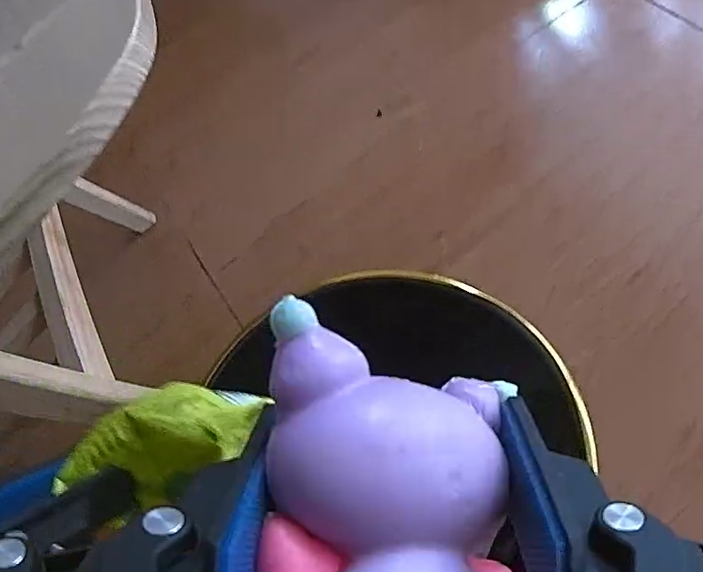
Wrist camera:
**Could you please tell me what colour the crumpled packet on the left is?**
The crumpled packet is yellow-green.

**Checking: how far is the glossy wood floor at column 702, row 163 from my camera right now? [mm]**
The image puts the glossy wood floor at column 702, row 163 at a depth of 577 mm.

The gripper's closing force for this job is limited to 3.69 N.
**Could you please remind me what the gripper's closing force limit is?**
The closing force limit is 3.69 N.

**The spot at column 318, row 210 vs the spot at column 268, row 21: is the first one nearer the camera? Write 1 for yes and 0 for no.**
1

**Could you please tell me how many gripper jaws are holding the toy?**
Two jaws

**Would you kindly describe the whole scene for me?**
A gripper with dark and blue fingers is holding a soft-looking toy above a round black item with a gold-coloured rim. A crumpled packet lies to the left, near a piece of pale wooden furniture. Everything is set against a shiny brown floor.

